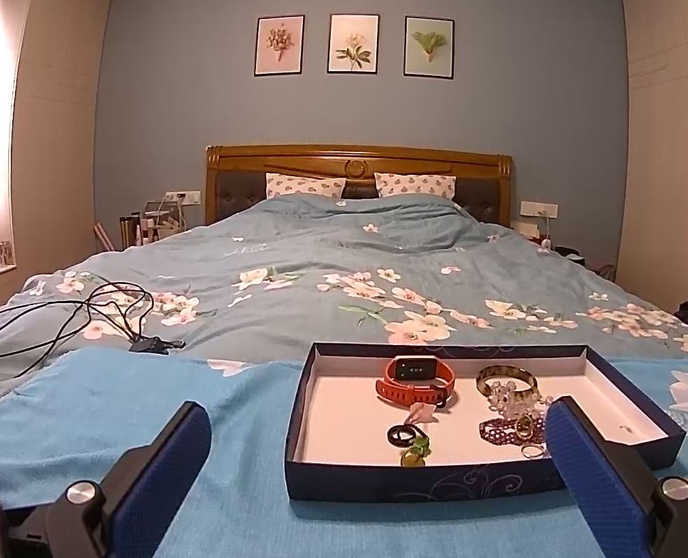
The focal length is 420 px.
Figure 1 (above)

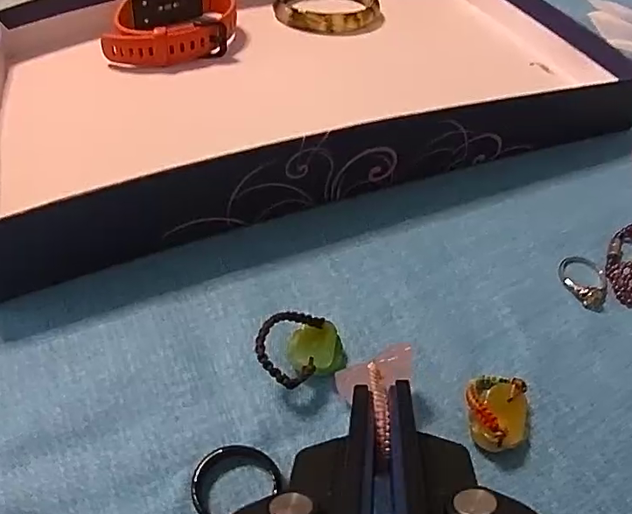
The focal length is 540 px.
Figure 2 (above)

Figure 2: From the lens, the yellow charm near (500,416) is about 0.12m away.
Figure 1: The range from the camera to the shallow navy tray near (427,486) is 0.23m.
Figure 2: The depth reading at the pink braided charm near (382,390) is 0.12m.
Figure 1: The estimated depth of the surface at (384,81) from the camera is 2.24m.
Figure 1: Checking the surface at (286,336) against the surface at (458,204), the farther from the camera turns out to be the surface at (458,204).
